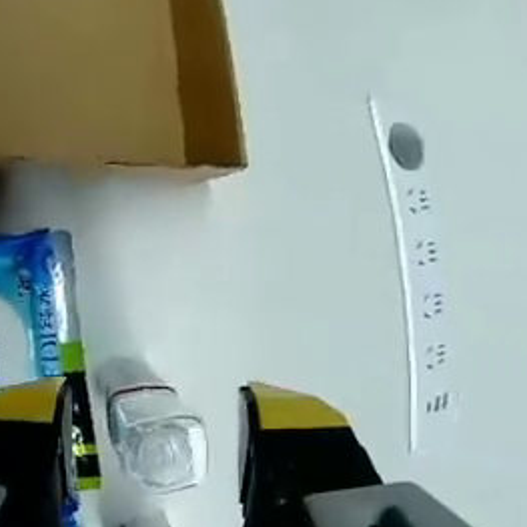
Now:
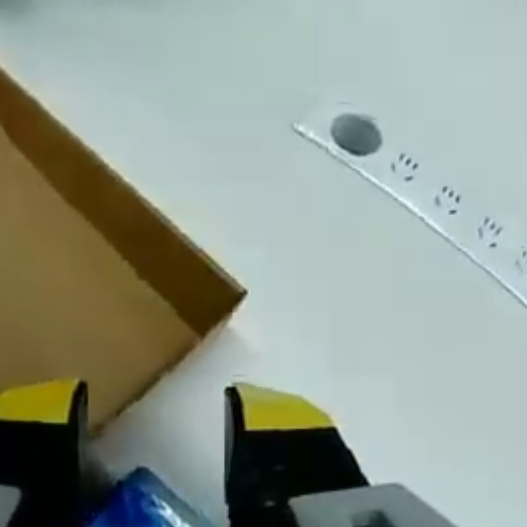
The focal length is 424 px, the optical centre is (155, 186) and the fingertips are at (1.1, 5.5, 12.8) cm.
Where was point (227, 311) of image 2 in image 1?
[222, 166]
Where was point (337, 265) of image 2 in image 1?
[315, 215]
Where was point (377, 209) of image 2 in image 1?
[375, 210]
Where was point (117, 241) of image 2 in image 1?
[183, 68]
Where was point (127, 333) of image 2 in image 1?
[137, 126]
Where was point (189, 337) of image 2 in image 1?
[178, 158]
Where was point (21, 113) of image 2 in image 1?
out of view
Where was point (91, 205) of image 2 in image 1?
[185, 30]
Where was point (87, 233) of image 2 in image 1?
[166, 46]
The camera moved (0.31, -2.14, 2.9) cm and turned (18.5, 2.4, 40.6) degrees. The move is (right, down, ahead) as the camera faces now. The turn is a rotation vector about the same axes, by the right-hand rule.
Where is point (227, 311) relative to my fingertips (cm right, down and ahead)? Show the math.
In image 1: (222, 166)
Lens distortion: too large to triangulate
Depth by eye ≈ 20.0 cm
Right of the camera ≈ 3.6 cm
Down from the camera ≈ 6.2 cm
Offset = (right, down, depth) - fingertips = (3.6, 6.2, 20.0) - (1.1, 5.5, 12.8) = (2.5, 0.7, 7.2) cm
Is that point where the fingertips would close? no
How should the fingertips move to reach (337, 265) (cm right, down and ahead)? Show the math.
In image 1: (315, 215)
Lens distortion: too large to triangulate
Depth by eye ≈ 24.3 cm
Right of the camera ≈ 11.3 cm
Down from the camera ≈ 4.9 cm
Offset = (right, down, depth) - fingertips = (11.3, 4.9, 24.3) - (1.1, 5.5, 12.8) = (10.2, -0.6, 11.5) cm
Is that point where the fingertips would close? no
